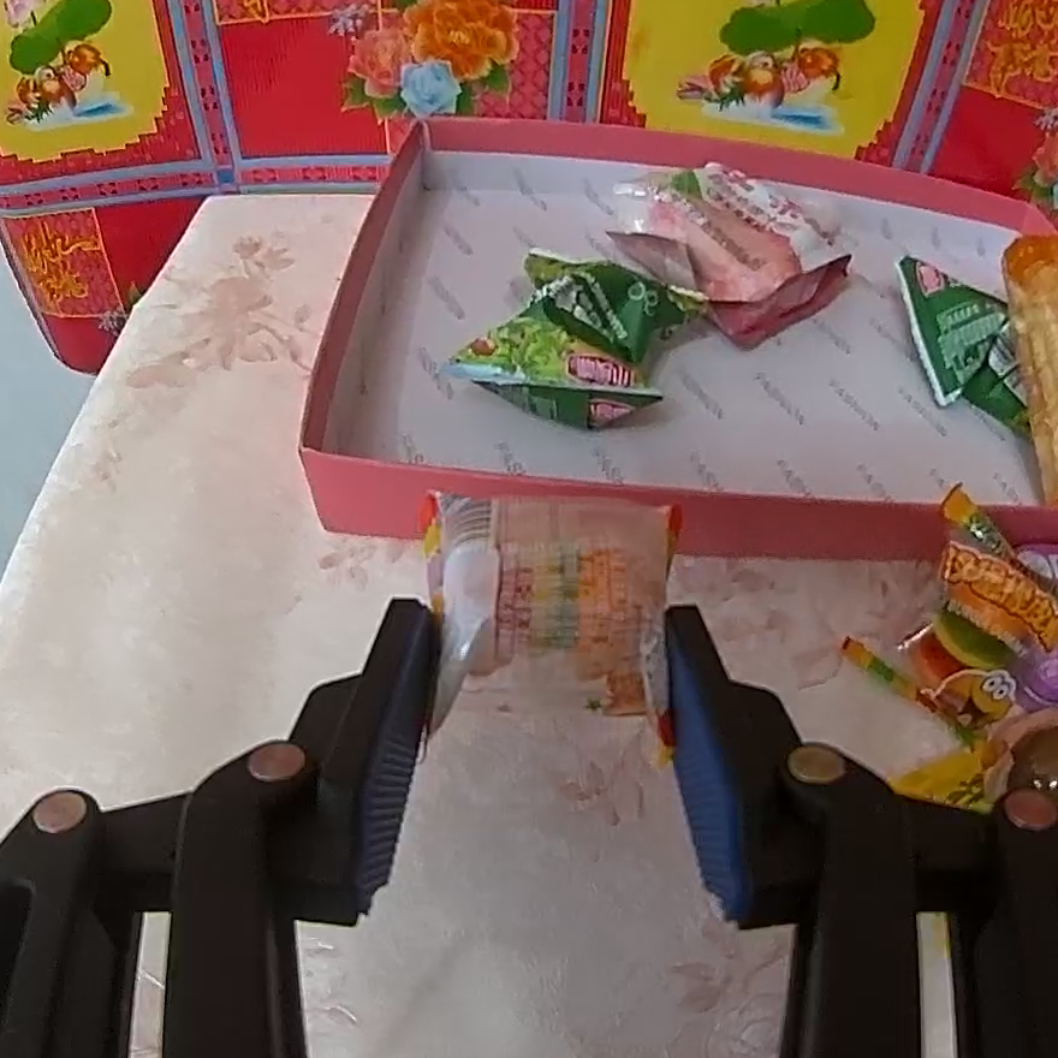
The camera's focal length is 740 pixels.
distance camera to the green snack bag @ (530, 357) (metres) ... 0.189
the green snack bag @ (530, 357) longest dimension (metres) ... 0.044
camera range to the shallow pink-rimmed box (metres) ... 0.208
